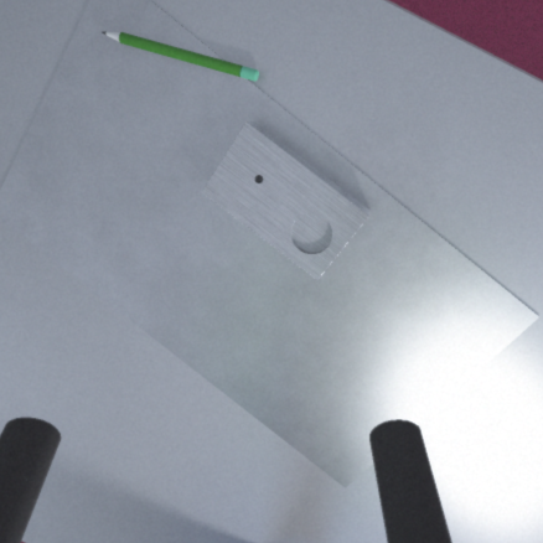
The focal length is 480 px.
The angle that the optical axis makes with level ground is 69°.
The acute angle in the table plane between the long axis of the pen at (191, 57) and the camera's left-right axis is 15°.
